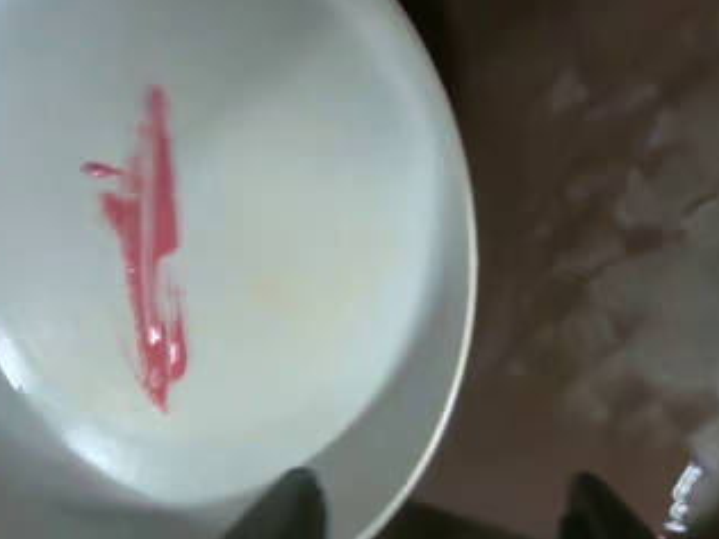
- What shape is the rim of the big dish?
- Rounded, like an oval
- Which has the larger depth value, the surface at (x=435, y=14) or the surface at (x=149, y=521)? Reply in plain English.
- Between the surface at (x=149, y=521) and the surface at (x=435, y=14), the one that lies farther from the camera is the surface at (x=149, y=521).
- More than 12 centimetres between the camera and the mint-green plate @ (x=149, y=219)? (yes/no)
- Yes.
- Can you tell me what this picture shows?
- A pale, shallow dish with a red streaky mark on it sits on a dark brown surface, with the dark tips of a gripper at the bottom edge.
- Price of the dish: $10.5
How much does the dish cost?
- $10.5
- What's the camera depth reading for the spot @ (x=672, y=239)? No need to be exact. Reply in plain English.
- The range from the camera to the spot @ (x=672, y=239) is 16 centimetres.
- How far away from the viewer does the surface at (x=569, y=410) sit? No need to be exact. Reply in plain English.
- The distance from the camera to the surface at (x=569, y=410) is 18 centimetres.
